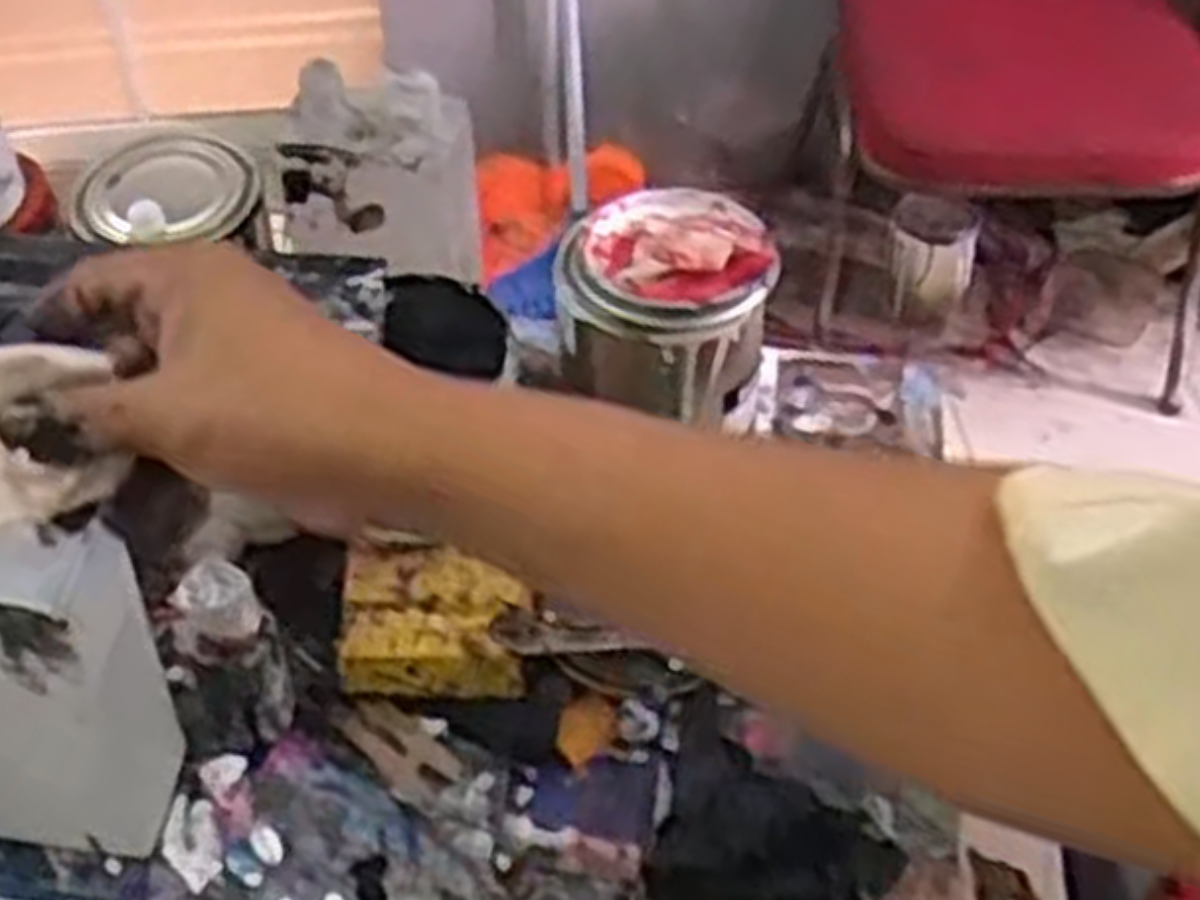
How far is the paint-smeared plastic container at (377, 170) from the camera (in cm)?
81.9
